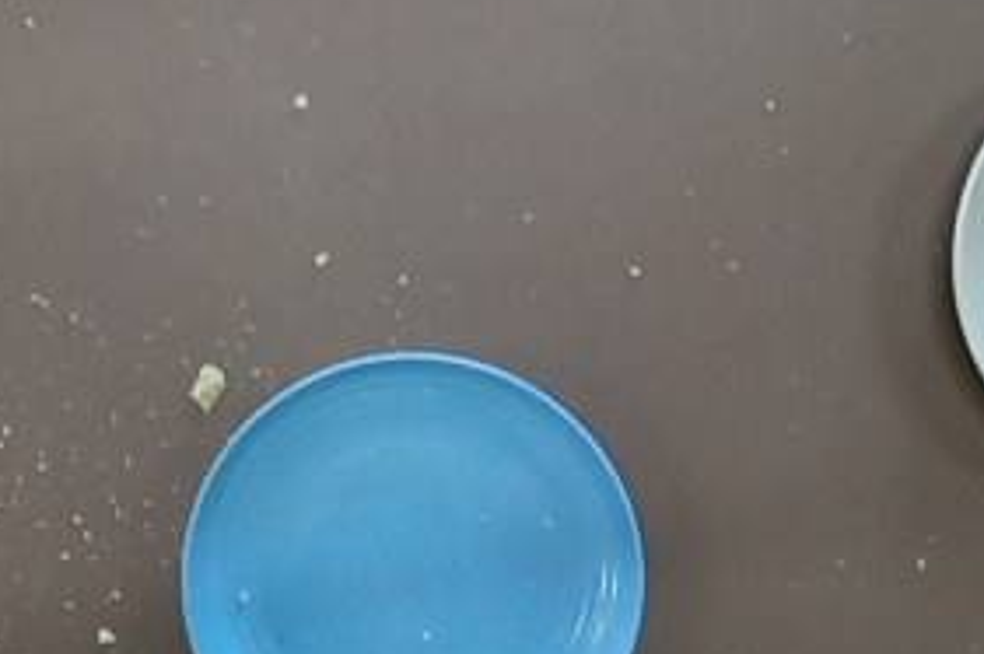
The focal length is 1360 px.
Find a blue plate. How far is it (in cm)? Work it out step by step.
Location: (407, 564)
Opposite edges: (183, 580), (642, 580)
Size in pixels = 642 - 183 = 459 px
Actual size ≈ 19.7 cm
Distance from the camera = focal length * actual size / size in pixels = 1360 * 19.7 / 459 = 58.4 cm
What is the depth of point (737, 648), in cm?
60.1
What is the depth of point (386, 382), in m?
0.58
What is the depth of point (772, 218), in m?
0.59
